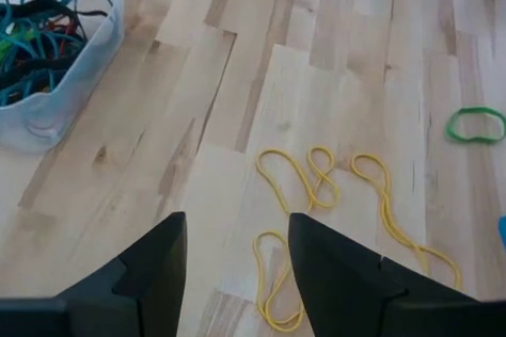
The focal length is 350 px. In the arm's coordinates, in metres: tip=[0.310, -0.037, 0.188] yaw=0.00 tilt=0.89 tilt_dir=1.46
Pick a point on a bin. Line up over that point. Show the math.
Bin: at (24, 68)
Going straight down, the gripper lands at: (189, 312)
Offset right in the picture ≈ -0.157 m
Offset up in the picture ≈ 0.193 m
Picture right, in the arm's axes = (cos(yaw), sin(yaw)) = (cos(0.00), sin(0.00)) = (1.000, 0.000)
Picture up, in the arm's axes = (-sin(yaw), cos(yaw)) = (0.000, 1.000)
Move = offset right * picture right + offset up * picture up = -0.157 * (1.000, 0.000) + 0.193 * (0.000, 1.000) = (-0.157, 0.193) m
New position = tip + move = (0.310, -0.037) + (-0.157, 0.193) = (0.153, 0.156) m
Length of the move = sqrt((-0.157)^2 + 0.193^2) = 0.249 m
Lined up to begin with (within 0.02 m)? 0.249 >= 0.02, so no
